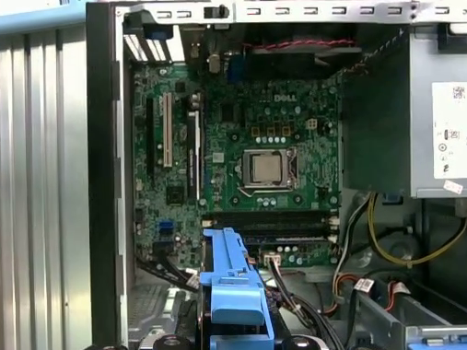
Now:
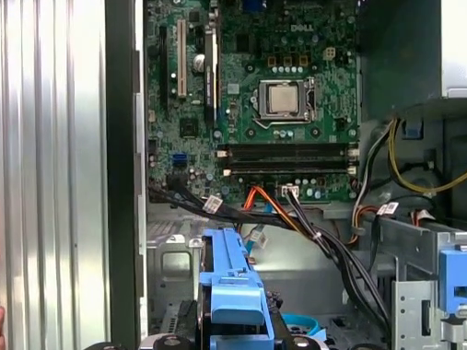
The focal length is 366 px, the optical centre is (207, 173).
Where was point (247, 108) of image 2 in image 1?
[231, 176]
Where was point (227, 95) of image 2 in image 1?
[212, 164]
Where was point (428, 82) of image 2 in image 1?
[399, 177]
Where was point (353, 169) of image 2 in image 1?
[333, 237]
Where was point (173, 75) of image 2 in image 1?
[159, 146]
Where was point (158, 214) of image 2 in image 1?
[145, 277]
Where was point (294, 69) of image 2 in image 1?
[277, 139]
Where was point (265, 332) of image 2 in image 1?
on the gripper
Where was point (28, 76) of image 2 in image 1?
[19, 143]
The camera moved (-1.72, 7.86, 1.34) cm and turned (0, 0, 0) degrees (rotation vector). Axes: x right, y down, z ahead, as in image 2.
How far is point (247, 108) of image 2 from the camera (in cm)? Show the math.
Same point in image 1: (231, 176)
Lens distortion: small
Without the rotation = (231, 176) rotated by (0, 0, 0) degrees = (231, 176)
Disparity in y = 176 - 108 = 68 px
Pixels from centre = 176 - 173 = 3 px
Depth = (focal length * move down - pixels from centre * move ahead) / disparity = (366 * 7.86 - 3 * 1.34) / 68 = (2876.76 - 4.02) / 68 = 2872.74 / 68 = 42.2 cm
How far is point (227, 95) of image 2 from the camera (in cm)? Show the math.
Same point in image 1: (212, 164)
Lens distortion: small
Without the rotation = (212, 164) rotated by (0, 0, 0) degrees = (212, 164)
Disparity in y = 164 - 95 = 69 px
Pixels from centre = 164 - 173 = -9 px
Depth = (focal length * move down - pixels from centre * move ahead) / disparity = (366 * 7.86 - (-9) * 1.34) / 69 = (2876.76 - (-12.06)) / 69 = 2888.82 / 69 = 41.9 cm
